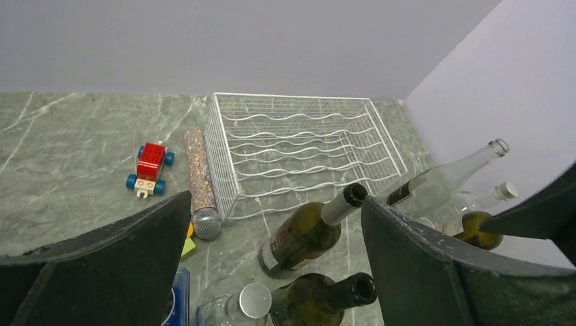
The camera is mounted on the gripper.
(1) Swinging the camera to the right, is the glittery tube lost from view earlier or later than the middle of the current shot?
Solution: Earlier.
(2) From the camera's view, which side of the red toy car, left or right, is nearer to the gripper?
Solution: Right.
